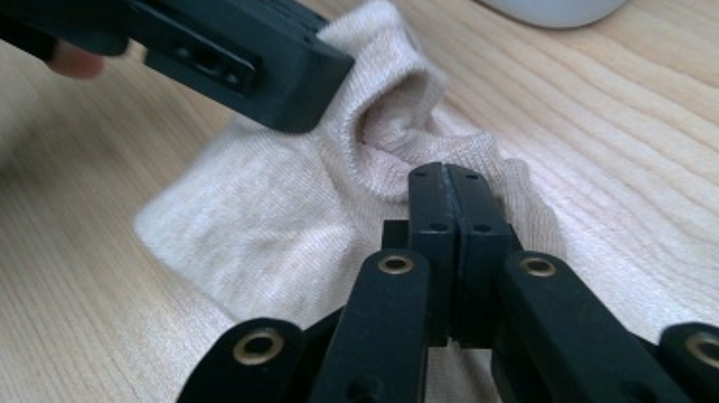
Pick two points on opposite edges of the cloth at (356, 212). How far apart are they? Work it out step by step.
Actual span ≈ 8.8 cm
Endpoints: (232, 315), (461, 127)
Span in the image = √((461 - 232)² + (315 - 127)²) = 296 px
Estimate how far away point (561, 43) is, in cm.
15.1
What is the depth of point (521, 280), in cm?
6.6
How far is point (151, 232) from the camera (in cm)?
9.4
